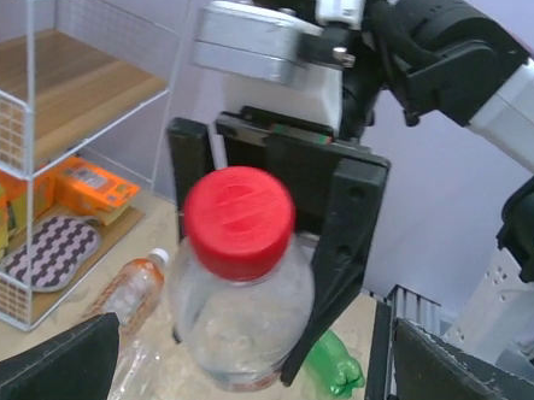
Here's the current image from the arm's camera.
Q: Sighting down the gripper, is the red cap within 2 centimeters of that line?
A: No.
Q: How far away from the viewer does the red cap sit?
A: Approximately 13.7 centimeters.
